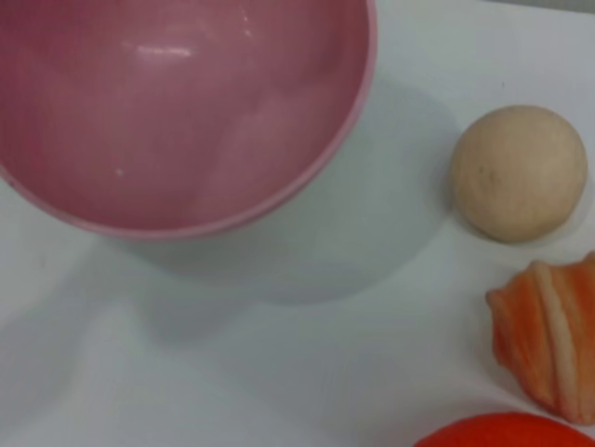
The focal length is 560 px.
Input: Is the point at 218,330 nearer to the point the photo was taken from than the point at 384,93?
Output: yep
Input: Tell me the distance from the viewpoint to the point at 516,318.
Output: 210 millimetres
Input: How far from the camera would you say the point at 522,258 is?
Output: 262 millimetres
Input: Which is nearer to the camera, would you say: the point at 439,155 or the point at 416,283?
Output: the point at 416,283
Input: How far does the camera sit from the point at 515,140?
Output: 244 millimetres
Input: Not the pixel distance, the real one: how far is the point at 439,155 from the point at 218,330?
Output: 150 millimetres
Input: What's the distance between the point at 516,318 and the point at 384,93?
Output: 183 millimetres
